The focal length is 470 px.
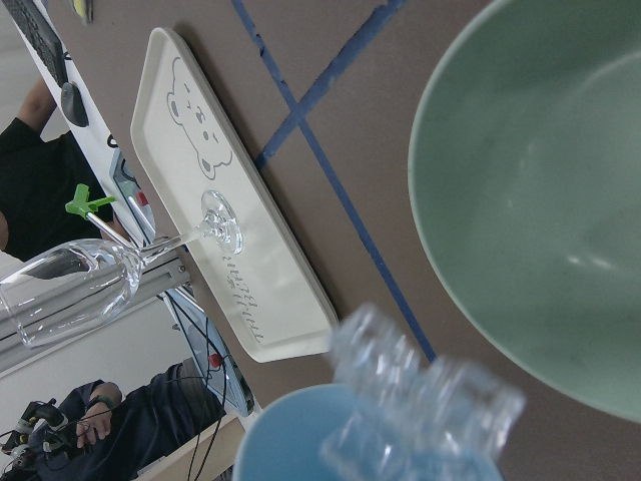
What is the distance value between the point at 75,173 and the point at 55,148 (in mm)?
120

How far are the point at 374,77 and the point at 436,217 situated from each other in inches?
3.99

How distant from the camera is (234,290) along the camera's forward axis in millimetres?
530

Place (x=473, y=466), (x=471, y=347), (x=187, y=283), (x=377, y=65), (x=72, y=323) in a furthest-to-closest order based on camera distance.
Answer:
(x=187, y=283), (x=72, y=323), (x=471, y=347), (x=377, y=65), (x=473, y=466)

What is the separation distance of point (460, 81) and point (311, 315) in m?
0.28

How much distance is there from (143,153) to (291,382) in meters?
0.32

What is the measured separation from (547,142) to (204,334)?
0.90m

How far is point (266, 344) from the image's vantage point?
52.1 cm

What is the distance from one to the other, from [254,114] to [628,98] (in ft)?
0.82

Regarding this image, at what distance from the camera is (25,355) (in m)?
0.53

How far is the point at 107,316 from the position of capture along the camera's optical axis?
15.88 inches

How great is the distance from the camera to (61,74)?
1097 millimetres

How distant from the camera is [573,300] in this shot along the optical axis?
18.0cm

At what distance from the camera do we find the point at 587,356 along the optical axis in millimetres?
165

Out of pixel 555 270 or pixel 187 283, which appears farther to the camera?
pixel 187 283

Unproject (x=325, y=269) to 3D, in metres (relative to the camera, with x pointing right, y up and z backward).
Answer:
(0.003, -0.020, -0.361)

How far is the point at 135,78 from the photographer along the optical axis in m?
0.49

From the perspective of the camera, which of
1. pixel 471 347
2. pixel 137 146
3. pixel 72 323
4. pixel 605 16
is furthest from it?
pixel 137 146

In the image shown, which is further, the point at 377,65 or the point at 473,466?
the point at 377,65

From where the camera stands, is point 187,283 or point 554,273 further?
point 187,283

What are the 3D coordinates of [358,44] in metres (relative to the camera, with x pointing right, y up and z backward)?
(0.019, 0.103, -0.242)

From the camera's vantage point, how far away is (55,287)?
375 mm

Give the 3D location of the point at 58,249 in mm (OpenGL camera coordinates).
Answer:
(-216, -5, -382)
